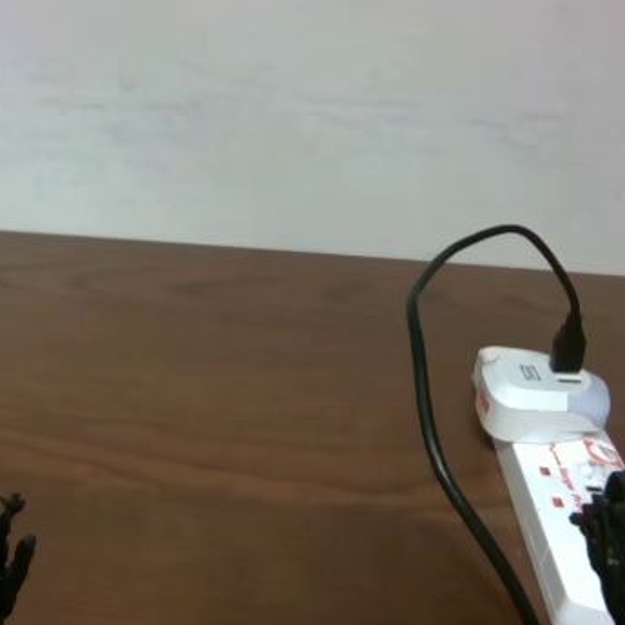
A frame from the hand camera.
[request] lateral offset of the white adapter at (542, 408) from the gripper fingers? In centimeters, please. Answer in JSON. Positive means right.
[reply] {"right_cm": 13.8}
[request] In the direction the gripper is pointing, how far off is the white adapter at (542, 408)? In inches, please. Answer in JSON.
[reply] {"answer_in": 7.9}
